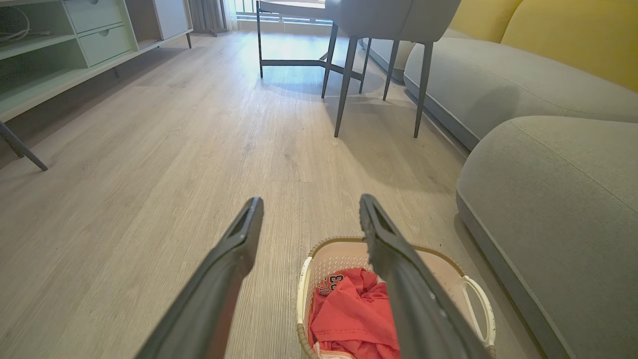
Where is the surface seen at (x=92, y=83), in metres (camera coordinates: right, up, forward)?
(-1.398, 0.541, 1.460)

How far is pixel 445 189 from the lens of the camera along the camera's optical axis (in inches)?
33.91

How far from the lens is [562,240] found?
400 millimetres

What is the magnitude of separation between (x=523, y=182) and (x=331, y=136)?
0.741m

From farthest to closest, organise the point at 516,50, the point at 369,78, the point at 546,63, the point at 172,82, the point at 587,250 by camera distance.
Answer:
1. the point at 369,78
2. the point at 172,82
3. the point at 516,50
4. the point at 546,63
5. the point at 587,250

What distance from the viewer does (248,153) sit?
971 mm

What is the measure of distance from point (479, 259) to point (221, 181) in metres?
0.809

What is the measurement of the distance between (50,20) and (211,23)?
5.814 feet

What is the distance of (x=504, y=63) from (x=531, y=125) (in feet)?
2.145

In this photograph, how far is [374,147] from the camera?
1.054 metres

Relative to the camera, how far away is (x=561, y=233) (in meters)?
0.404

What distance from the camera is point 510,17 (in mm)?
1570

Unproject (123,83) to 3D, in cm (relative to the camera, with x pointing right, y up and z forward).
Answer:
(-120.2, 54.1, 147.7)

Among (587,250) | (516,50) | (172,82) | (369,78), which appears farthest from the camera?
(369,78)

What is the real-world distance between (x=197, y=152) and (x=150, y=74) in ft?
3.516

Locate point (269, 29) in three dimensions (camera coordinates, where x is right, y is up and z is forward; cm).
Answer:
(-54.3, 160.2, 274.7)

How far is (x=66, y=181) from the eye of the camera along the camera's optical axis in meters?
0.786

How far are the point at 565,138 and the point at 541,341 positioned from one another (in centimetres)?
40.1

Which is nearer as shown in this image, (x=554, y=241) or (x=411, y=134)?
(x=554, y=241)

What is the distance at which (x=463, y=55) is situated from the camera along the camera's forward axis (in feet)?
3.712

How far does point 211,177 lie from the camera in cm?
84.4

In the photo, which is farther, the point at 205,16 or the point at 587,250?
the point at 205,16

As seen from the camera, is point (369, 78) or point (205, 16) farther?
point (205, 16)
